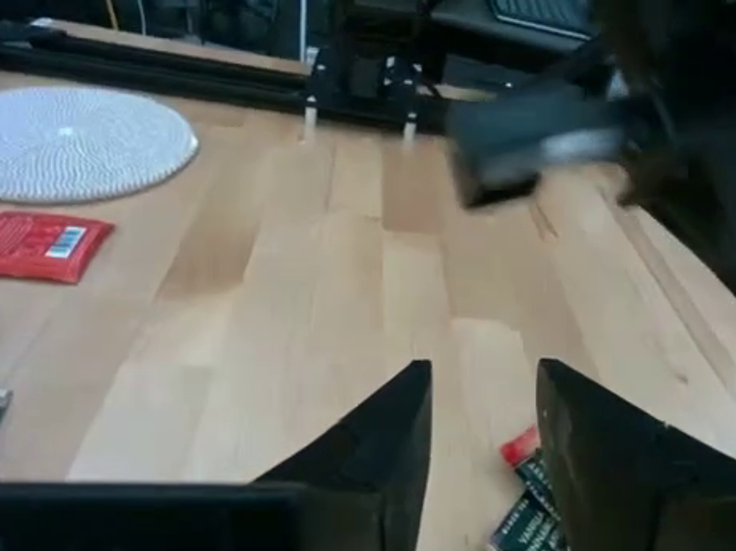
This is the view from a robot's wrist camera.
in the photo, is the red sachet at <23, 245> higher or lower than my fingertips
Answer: higher
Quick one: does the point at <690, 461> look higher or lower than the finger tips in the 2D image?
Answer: lower
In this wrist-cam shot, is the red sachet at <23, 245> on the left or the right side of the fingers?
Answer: left
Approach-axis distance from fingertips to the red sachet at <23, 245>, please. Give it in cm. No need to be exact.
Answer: 21 cm
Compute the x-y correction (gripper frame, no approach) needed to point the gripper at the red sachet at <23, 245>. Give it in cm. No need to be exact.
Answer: left: 27 cm / down: 3 cm
